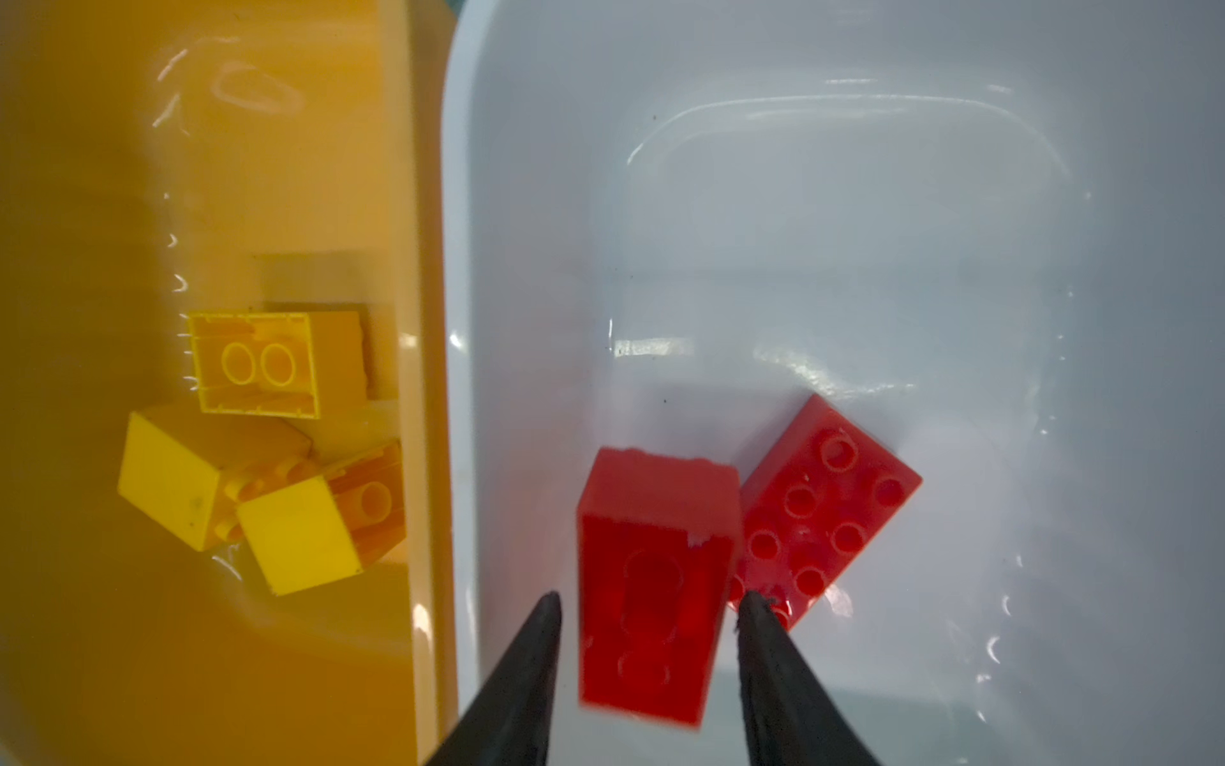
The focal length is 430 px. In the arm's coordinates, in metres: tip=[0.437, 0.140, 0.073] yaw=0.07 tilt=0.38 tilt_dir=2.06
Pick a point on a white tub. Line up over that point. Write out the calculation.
White tub: at (862, 198)
Going straight down, the gripper lands at: (639, 617)
Gap right in the image ≈ 0.058 m
Gap up in the image ≈ 0.093 m
Image right, in the arm's axes = (cos(yaw), sin(yaw)) = (cos(0.07), sin(0.07)) = (0.998, 0.070)
Image up, in the arm's axes = (-sin(yaw), cos(yaw)) = (-0.070, 0.998)
Move = gap right · image right + gap up · image up = 0.058 · (0.998, 0.070) + 0.093 · (-0.070, 0.998) = (0.051, 0.097) m
New position = tip + move = (0.437, 0.140) + (0.051, 0.097) = (0.488, 0.237) m
Length of the move = √(0.051² + 0.097²) = 0.110 m
Lined up to begin with (within 0.02 m)? 0.110 ≥ 0.02, so no
